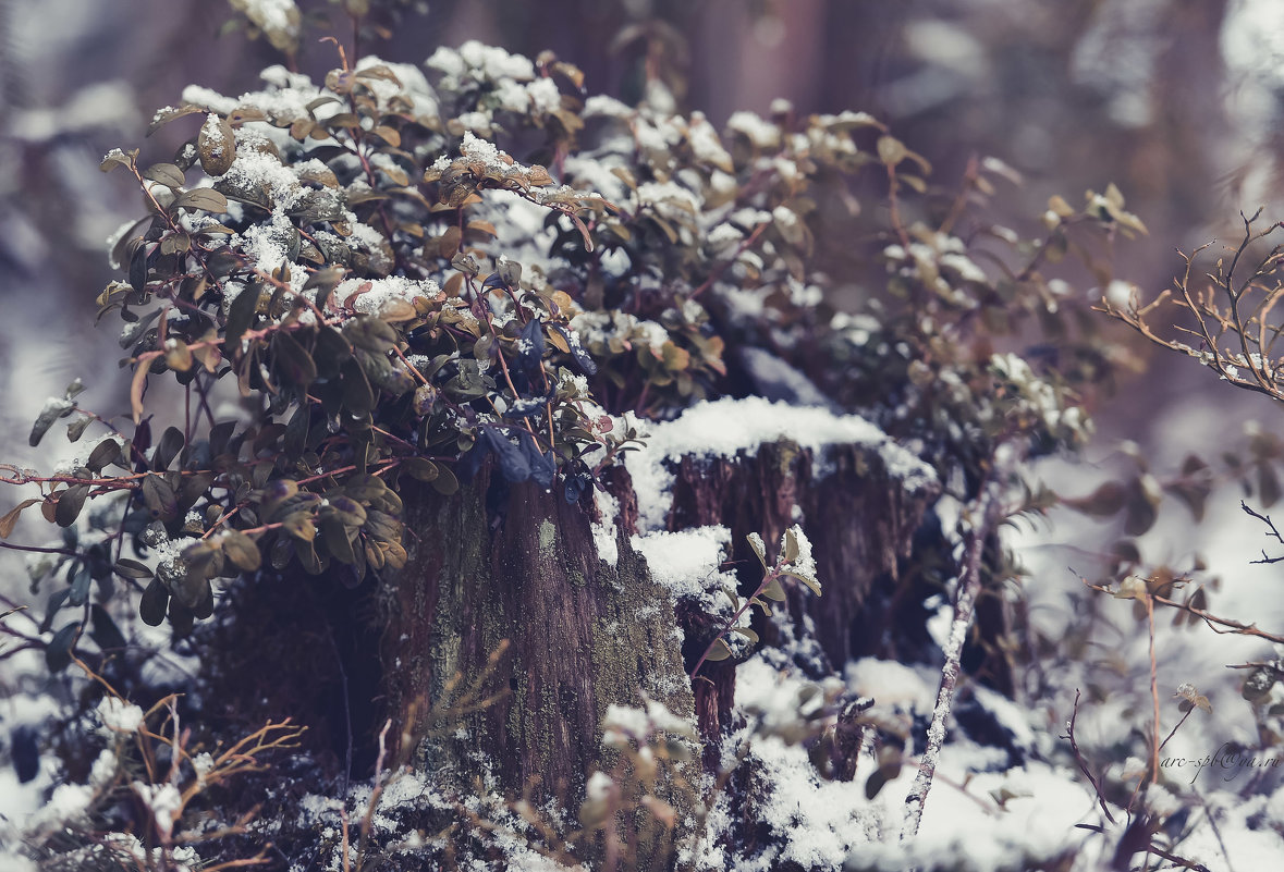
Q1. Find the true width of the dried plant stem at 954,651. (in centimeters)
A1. 0.7

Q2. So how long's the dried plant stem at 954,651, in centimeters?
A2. 15.0

